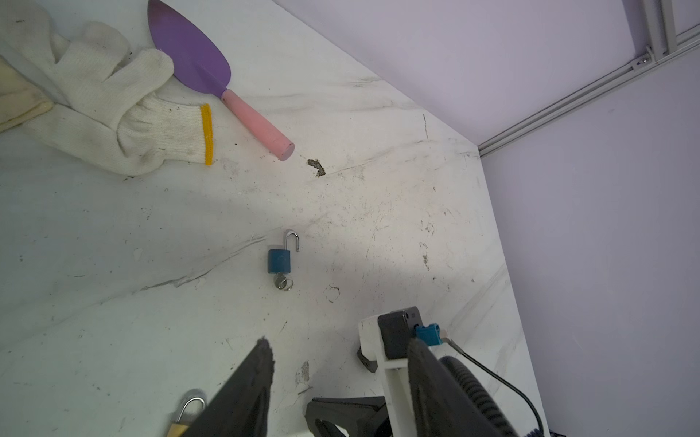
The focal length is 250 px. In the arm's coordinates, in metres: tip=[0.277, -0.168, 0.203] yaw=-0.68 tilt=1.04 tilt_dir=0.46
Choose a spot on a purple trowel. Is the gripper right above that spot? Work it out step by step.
Purple trowel: pixel (202, 69)
Spot straight below the gripper: (224, 347)
Offset right in the picture ≈ -0.080 m
Offset up in the picture ≈ 0.281 m
Picture right, in the arm's axes = (cos(yaw), sin(yaw)) = (cos(-0.68), sin(-0.68)) = (0.778, -0.629)
Picture up, in the arm's axes = (-sin(yaw), cos(yaw)) = (0.629, 0.778)
Move = offset right × picture right + offset up × picture up = -0.080 × (0.778, -0.629) + 0.281 × (0.629, 0.778) = (0.115, 0.269) m
Goal = tip + move = (0.277, -0.168) + (0.115, 0.269) = (0.392, 0.101) m
Distance to move = √(0.115² + 0.269²) = 0.293 m
Lined up (within 0.02 m)? 0.293 ≥ 0.02, so no
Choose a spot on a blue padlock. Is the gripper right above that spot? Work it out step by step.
Blue padlock: pixel (278, 255)
Spot straight below the gripper: (224, 347)
Offset right in the picture ≈ 0.038 m
Offset up in the picture ≈ 0.086 m
Picture right, in the arm's axes = (cos(yaw), sin(yaw)) = (cos(-0.68), sin(-0.68)) = (0.778, -0.629)
Picture up, in the arm's axes = (-sin(yaw), cos(yaw)) = (0.629, 0.778)
Move = offset right × picture right + offset up × picture up = 0.038 × (0.778, -0.629) + 0.086 × (0.629, 0.778) = (0.084, 0.043) m
Goal = tip + move = (0.277, -0.168) + (0.084, 0.043) = (0.361, -0.125) m
Distance to move = √(0.084² + 0.043²) = 0.094 m
Lined up (within 0.02 m)? 0.094 ≥ 0.02, so no
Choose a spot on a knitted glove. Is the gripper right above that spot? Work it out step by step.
Knitted glove: pixel (125, 129)
Spot straight below the gripper: (224, 347)
Offset right in the picture ≈ -0.121 m
Offset up in the picture ≈ 0.170 m
Picture right, in the arm's axes = (cos(yaw), sin(yaw)) = (cos(-0.68), sin(-0.68)) = (0.778, -0.629)
Picture up, in the arm's axes = (-sin(yaw), cos(yaw)) = (0.629, 0.778)
Move = offset right × picture right + offset up × picture up = -0.121 × (0.778, -0.629) + 0.170 × (0.629, 0.778) = (0.013, 0.208) m
Goal = tip + move = (0.277, -0.168) + (0.013, 0.208) = (0.290, 0.040) m
Distance to move = √(0.013² + 0.208²) = 0.208 m
Lined up (within 0.02 m)? 0.208 ≥ 0.02, so no
